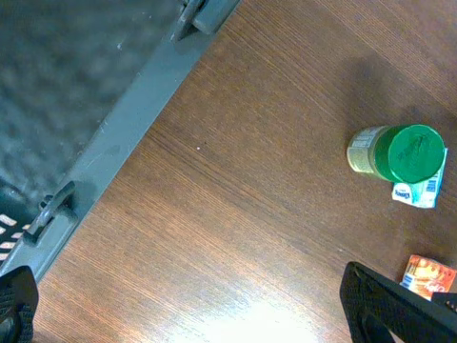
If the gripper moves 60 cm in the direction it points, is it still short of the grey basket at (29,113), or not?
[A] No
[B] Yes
A

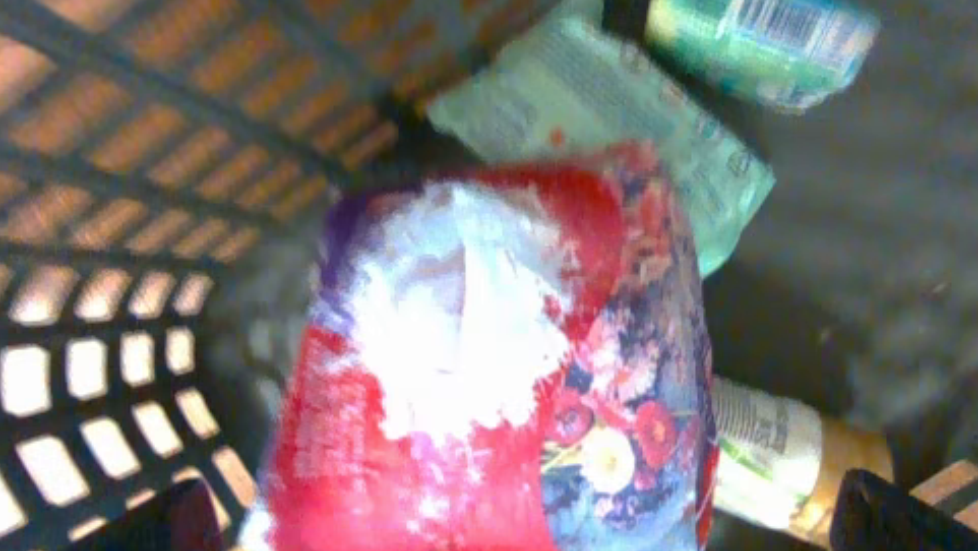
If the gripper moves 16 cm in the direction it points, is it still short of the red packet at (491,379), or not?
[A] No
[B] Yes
A

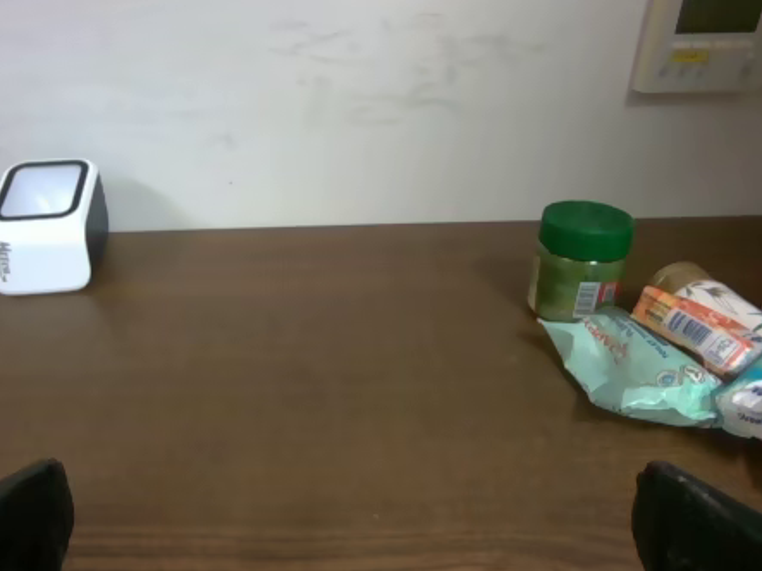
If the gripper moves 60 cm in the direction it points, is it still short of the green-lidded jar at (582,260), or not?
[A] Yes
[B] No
B

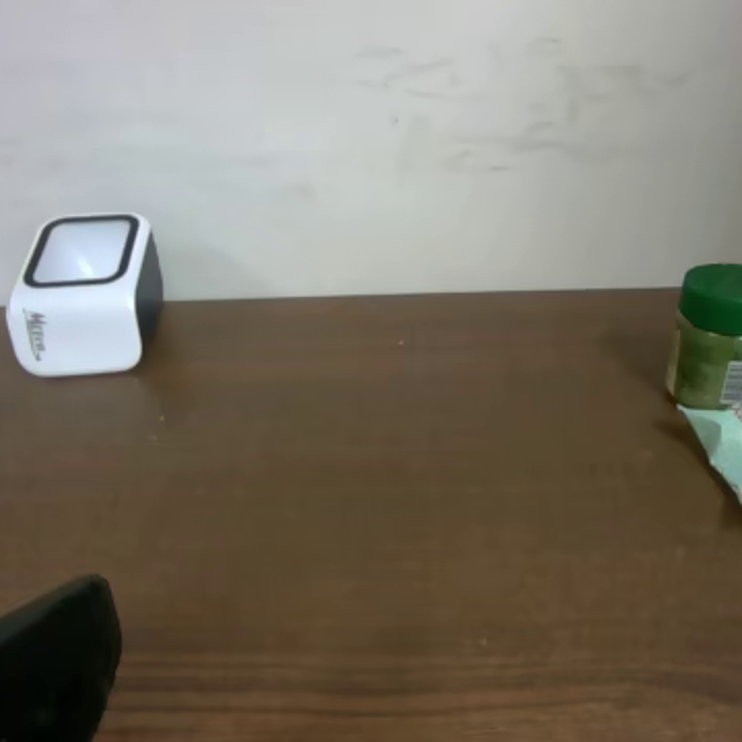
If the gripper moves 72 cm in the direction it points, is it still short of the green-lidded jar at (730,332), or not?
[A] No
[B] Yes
A

